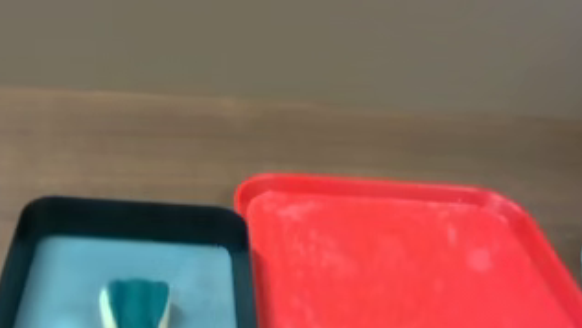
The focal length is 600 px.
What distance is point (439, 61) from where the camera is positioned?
0.782 m

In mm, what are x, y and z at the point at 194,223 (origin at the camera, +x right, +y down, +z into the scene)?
(-84, 52, 510)

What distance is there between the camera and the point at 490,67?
2.628ft

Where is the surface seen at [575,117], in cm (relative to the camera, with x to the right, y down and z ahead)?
(38.1, -6.1, 87.0)

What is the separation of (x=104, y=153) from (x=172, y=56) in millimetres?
163

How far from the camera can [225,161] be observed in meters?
0.643

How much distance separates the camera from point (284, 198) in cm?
60.2

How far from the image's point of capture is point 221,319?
45.9 cm

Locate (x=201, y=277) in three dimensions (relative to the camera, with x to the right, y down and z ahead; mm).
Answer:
(-75, 95, 491)

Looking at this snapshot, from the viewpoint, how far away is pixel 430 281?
21.35 inches

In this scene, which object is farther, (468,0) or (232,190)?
(468,0)

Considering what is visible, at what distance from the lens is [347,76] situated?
771 mm

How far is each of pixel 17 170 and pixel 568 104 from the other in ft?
2.309

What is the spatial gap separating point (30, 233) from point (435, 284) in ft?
1.159

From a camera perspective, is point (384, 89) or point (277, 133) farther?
point (384, 89)

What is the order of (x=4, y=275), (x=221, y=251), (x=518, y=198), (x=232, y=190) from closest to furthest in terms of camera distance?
(x=4, y=275) < (x=221, y=251) < (x=232, y=190) < (x=518, y=198)

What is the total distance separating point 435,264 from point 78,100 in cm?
43.8

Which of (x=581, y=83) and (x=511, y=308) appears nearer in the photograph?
(x=511, y=308)

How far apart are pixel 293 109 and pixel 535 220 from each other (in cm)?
29.8

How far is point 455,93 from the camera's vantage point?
0.814 metres

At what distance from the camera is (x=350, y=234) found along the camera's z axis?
1.879 ft

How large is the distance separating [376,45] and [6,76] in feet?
1.470

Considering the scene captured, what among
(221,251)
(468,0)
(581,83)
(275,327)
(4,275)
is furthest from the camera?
(581,83)
